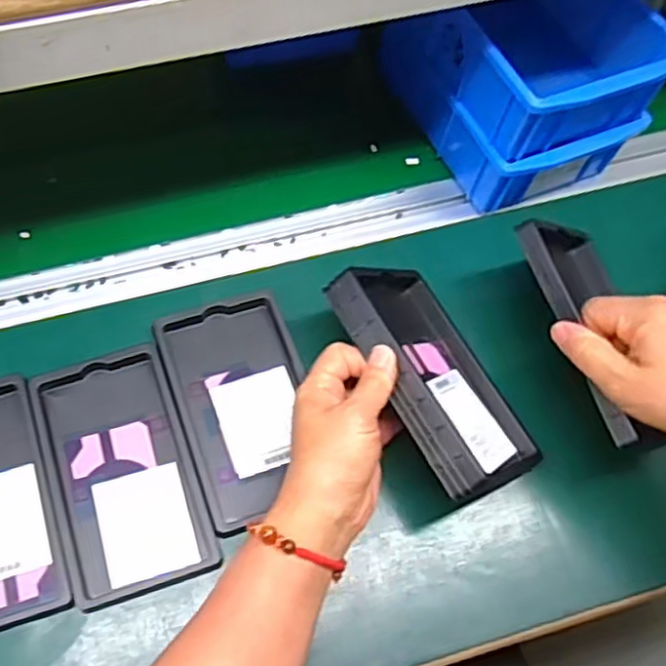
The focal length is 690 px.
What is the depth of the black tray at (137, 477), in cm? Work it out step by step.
Edge pixels: (84, 364), (154, 590)
Real size ≈ 15.9 cm
Size in pixels = √((154 − 84)² + (590 − 364)²) = 237 px
Depth = focal length × real size ÷ size in pixels = 690 × 15.9 ÷ 237 = 46.3 cm
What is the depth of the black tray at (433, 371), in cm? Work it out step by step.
Edge pixels: (355, 267), (495, 490)
Real size ≈ 17.5 cm
Size in pixels = √((495 − 355)² + (490 − 267)²) = 263 px
Depth = focal length × real size ÷ size in pixels = 690 × 17.5 ÷ 263 = 45.9 cm
